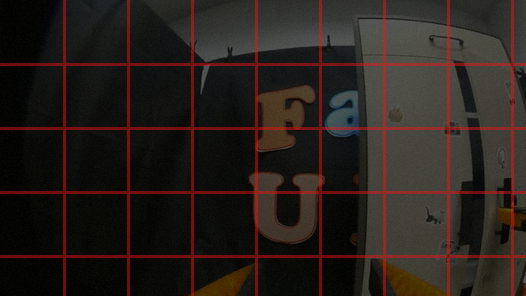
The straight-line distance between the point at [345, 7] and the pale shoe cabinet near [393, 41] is one hundred ninety centimetres.
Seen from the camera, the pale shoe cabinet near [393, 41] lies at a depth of fifty-two centimetres.
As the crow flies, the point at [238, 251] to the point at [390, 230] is eighty-nine centimetres.
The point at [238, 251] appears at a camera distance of one hundred thirteen centimetres.
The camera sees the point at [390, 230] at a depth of forty-two centimetres.
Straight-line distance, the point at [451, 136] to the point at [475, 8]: two hundred sixty-nine centimetres.
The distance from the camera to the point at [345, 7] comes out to one hundred ninety-two centimetres.
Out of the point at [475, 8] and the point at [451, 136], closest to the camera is the point at [451, 136].
